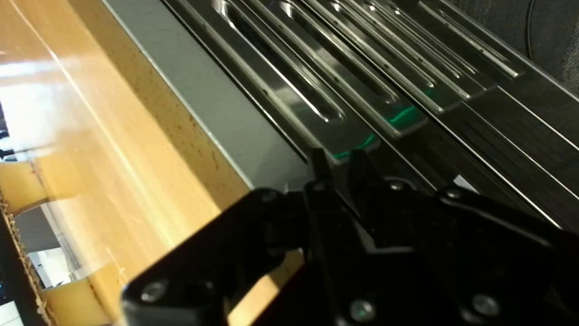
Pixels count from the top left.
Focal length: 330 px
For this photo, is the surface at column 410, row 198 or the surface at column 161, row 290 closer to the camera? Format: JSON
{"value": "surface at column 161, row 290"}

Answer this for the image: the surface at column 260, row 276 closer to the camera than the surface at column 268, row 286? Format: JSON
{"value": true}

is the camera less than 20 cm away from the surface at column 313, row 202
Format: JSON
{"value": true}

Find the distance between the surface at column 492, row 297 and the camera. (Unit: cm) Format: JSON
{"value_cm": 6.8}

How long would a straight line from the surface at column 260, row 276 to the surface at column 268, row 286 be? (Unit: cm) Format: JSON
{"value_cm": 2.5}

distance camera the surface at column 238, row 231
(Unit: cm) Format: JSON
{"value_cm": 9.9}

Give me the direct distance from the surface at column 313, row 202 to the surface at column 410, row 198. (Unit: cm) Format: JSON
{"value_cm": 3.5}

